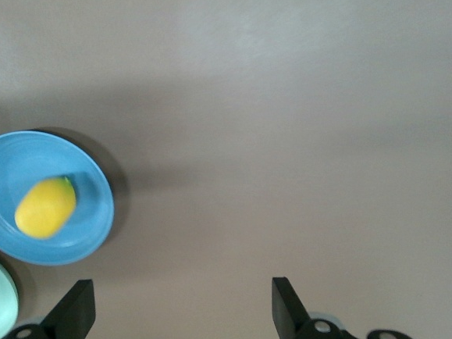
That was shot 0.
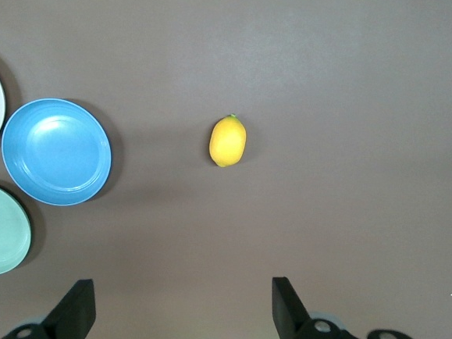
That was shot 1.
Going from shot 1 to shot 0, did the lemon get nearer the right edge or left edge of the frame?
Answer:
left edge
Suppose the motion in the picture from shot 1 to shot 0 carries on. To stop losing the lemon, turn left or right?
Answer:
left
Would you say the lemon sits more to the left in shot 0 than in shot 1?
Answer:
yes
